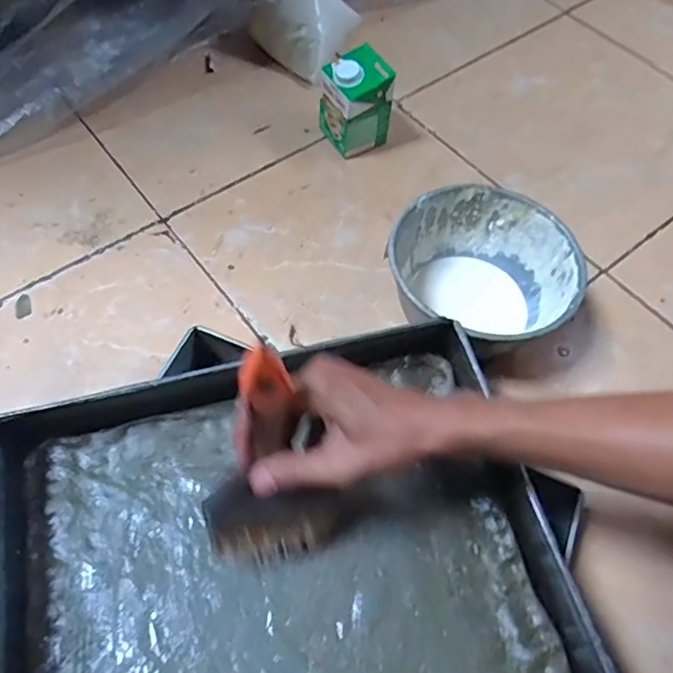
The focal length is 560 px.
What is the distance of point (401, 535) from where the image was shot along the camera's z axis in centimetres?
48.1

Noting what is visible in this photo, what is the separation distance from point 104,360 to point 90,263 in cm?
14.4

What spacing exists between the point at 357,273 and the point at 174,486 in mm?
340

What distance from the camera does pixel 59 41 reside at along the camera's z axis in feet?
2.764

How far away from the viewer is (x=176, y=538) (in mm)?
469

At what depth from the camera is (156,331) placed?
0.637 metres

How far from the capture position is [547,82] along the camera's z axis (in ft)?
2.919

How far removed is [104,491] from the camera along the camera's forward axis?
485 millimetres

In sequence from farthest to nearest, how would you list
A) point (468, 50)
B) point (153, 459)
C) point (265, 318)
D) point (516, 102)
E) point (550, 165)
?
point (468, 50) → point (516, 102) → point (550, 165) → point (265, 318) → point (153, 459)

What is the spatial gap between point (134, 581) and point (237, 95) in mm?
699

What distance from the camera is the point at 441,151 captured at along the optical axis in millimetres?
810

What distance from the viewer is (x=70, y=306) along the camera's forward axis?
657 millimetres

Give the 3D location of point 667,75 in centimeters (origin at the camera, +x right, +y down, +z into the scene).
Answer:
(54.7, -43.1, 93.1)

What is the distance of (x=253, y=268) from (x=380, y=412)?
14.89 inches

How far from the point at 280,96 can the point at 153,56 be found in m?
0.220

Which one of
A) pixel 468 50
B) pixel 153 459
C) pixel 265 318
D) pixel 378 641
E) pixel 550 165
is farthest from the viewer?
pixel 468 50

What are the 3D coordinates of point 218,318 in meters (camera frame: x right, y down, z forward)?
(-0.136, -0.021, 0.652)

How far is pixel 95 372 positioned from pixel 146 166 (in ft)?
1.069

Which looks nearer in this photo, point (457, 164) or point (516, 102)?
point (457, 164)

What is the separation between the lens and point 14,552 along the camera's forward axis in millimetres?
445

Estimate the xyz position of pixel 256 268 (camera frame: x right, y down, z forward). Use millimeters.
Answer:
(-98, -84, 692)

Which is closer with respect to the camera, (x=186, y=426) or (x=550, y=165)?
(x=186, y=426)

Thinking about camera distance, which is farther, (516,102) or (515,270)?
(516,102)
